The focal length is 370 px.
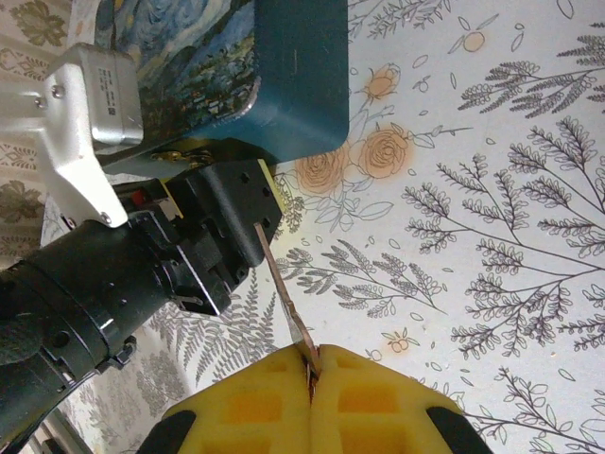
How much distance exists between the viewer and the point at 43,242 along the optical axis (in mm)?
533

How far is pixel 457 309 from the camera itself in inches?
6.54

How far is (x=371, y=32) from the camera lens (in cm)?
20.6

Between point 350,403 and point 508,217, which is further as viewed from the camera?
point 508,217

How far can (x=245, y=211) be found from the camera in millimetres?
191

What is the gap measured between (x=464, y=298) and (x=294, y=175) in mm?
123

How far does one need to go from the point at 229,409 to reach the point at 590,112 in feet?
0.537

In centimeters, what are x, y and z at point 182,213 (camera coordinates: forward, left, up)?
(18.3, 6.1, 0.7)

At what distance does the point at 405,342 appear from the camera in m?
0.180

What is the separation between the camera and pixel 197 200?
0.176 m

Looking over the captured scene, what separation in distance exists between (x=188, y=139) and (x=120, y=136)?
0.030 meters

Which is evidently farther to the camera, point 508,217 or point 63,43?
point 63,43

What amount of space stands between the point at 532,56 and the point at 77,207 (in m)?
0.215

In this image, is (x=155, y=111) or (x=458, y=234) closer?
(x=458, y=234)

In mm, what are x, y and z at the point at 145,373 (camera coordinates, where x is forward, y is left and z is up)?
(330, 144, -132)

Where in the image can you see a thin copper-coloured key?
[282,289]

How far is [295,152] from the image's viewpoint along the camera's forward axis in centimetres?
20.9

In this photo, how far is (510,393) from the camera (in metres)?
0.150
